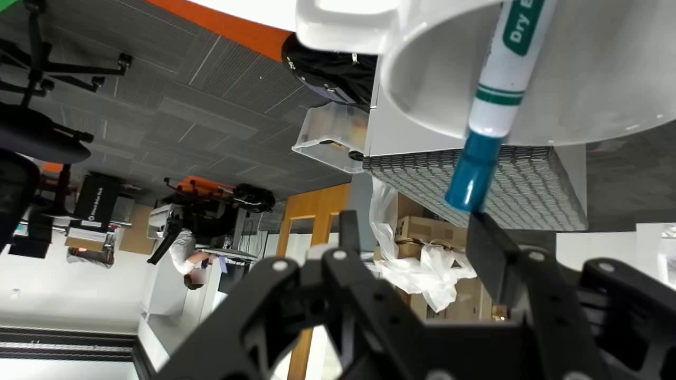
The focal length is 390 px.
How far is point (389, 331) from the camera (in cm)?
8.4
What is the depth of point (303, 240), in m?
4.80
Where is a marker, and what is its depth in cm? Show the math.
Position in the image: (494, 113)
Edges: (475, 94), (518, 108)
Apparent size = sqrt((518 - 475)^2 + (108 - 94)^2) = 45 px
Real size: about 1.6 cm
Distance from the camera = focal length * real size / apparent size = 390 * 1.6 / 45 = 13.9 cm
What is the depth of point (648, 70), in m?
0.12
